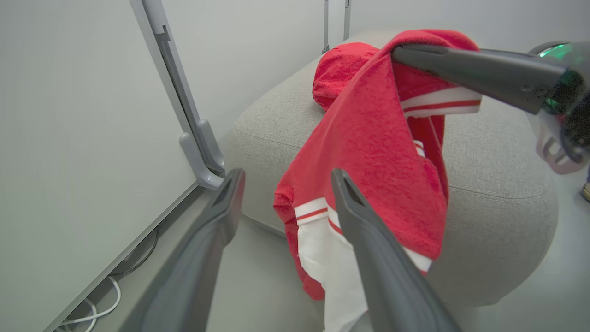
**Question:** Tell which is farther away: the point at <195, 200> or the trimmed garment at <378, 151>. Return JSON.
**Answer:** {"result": "point at <195, 200>"}

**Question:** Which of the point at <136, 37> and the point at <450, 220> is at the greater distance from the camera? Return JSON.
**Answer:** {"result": "point at <136, 37>"}

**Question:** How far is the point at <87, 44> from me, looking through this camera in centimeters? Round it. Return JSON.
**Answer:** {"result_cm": 39}

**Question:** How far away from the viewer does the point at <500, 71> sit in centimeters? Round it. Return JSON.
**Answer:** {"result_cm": 10}

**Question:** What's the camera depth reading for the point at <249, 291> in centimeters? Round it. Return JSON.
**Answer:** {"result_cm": 52}

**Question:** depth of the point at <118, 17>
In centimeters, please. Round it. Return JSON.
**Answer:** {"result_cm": 43}

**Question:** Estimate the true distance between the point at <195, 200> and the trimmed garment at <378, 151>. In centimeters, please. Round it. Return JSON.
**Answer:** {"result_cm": 75}

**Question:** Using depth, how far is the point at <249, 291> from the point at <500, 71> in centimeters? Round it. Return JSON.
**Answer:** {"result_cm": 58}

